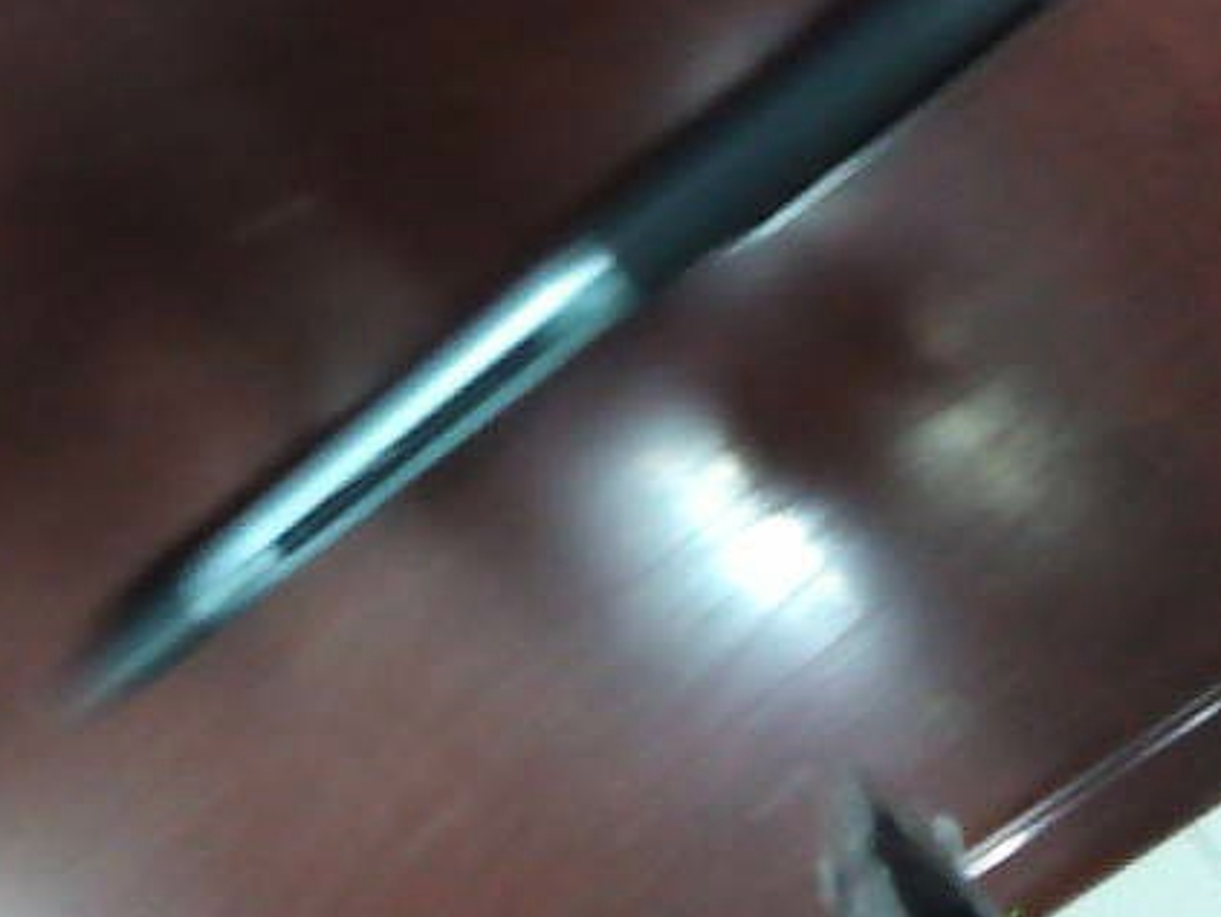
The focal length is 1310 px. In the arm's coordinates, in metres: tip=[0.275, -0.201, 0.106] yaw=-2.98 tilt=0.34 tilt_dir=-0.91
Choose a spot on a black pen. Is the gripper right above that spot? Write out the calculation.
Black pen: at (623, 253)
Going straight down, the gripper lands at: (520, 501)
Gap right in the picture ≈ 0.011 m
Gap up in the picture ≈ 0.033 m
Picture right, in the arm's axes = (cos(yaw), sin(yaw)) = (cos(-2.98), sin(-2.98)) = (-0.987, -0.161)
Picture up, in the arm's axes = (-sin(yaw), cos(yaw)) = (0.161, -0.987)
Move = gap right · picture right + gap up · picture up = 0.011 · (-0.987, -0.161) + 0.033 · (0.161, -0.987) = (-0.006, -0.034) m
New position = tip + move = (0.275, -0.201) + (-0.006, -0.034) = (0.269, -0.235) m
Length of the move = √((-0.006)² + (-0.034)²) = 0.035 m
Lined up (within 0.02 m)? 0.035 ≥ 0.02, so no
